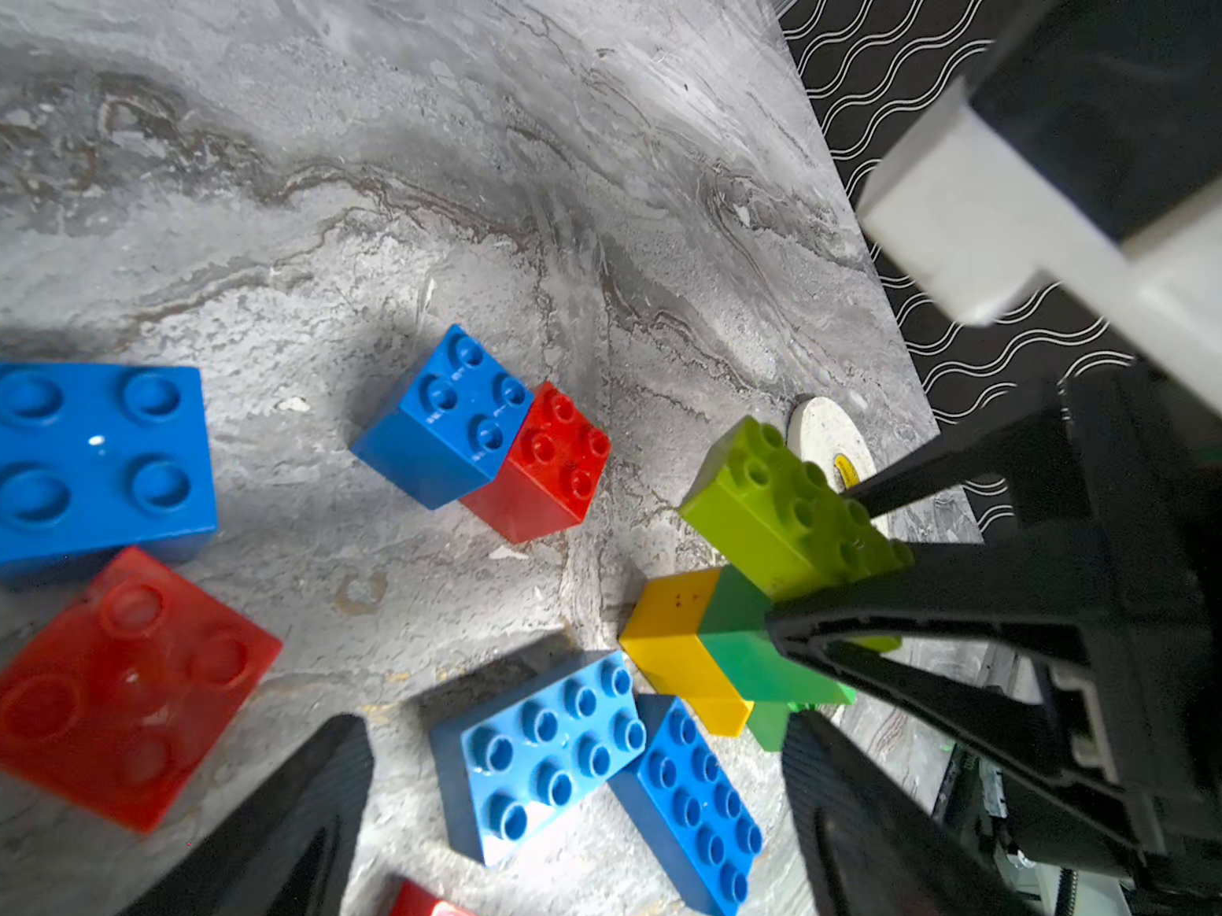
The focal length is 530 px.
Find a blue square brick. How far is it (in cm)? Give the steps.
Position in the image: (528, 752)
Endpoints: (444, 806), (635, 714)
Apparent span = √((635 - 444)² + (806 - 714)²) = 212 px
Real span ≈ 6.3 cm
Depth = focal length · real span / apparent span = 530 · 6.3 / 212 = 15.8 cm
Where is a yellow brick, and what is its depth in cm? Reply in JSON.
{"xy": [659, 637], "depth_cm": 19.3}
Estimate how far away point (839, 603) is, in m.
0.133
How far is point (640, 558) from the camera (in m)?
0.229
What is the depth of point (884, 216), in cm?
8.7
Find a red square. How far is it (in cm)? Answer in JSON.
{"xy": [103, 716], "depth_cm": 8.4}
